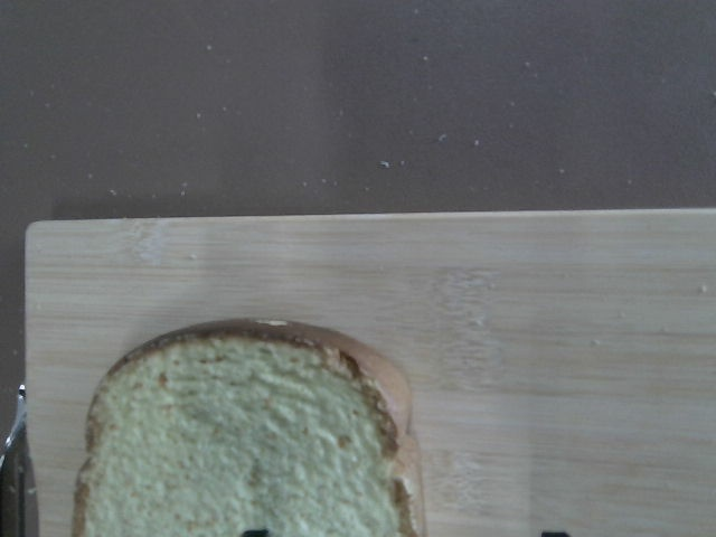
Operator: Please tell me the depth of point x=615, y=337 as seen from the camera.
a. 15.3 cm
b. 24.9 cm
c. 40.7 cm
Robot: a. 15.3 cm
Operator: Which is closer to where the photo was taken from, point x=215, y=225 or point x=10, y=254?
a. point x=10, y=254
b. point x=215, y=225
Robot: b. point x=215, y=225
Operator: is point x=572, y=514 further away than 28 cm from cam
a. No
b. Yes
Robot: a. No
Operator: Kindly provide the distance between point x=615, y=337 and point x=393, y=337.
a. 14.3 cm
b. 9.7 cm
c. 6.6 cm
Robot: c. 6.6 cm
